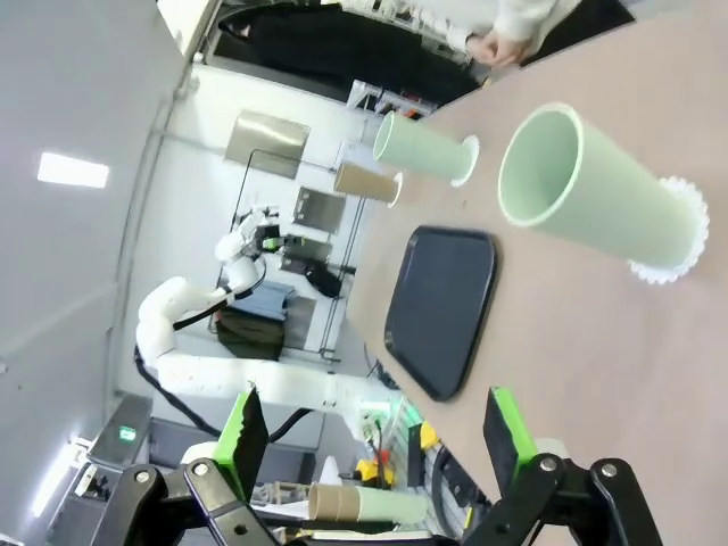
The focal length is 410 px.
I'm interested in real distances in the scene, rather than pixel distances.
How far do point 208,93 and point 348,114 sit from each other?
1.494 m

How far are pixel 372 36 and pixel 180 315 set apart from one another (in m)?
1.865

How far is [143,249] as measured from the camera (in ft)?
12.333

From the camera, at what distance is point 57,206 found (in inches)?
81.68

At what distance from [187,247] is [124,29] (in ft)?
7.475

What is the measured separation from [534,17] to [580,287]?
18.86 inches

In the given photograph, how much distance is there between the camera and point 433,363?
2.129 feet

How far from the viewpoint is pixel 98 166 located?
2.515m

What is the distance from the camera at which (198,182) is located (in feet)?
12.602

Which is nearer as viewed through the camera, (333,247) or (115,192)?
(115,192)

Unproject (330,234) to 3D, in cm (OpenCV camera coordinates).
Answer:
(-36.8, -50.2, 425.2)

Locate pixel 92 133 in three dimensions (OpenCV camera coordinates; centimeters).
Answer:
(-186.6, -102.3, 226.2)

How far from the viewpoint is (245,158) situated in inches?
154.98

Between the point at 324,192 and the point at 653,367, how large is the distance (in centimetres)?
408.7

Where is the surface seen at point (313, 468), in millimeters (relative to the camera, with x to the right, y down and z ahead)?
(-674, 2362, 4925)

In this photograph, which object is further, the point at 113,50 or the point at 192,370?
the point at 113,50

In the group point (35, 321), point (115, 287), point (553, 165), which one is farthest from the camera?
point (115, 287)

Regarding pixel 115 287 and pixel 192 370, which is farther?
pixel 115 287

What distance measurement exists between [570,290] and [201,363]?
0.886 meters

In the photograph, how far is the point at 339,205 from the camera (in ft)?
13.913

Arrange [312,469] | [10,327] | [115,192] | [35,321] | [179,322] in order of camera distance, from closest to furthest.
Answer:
[179,322] → [10,327] → [35,321] → [115,192] → [312,469]

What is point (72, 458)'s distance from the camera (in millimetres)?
2788

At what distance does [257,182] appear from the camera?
4.001 meters
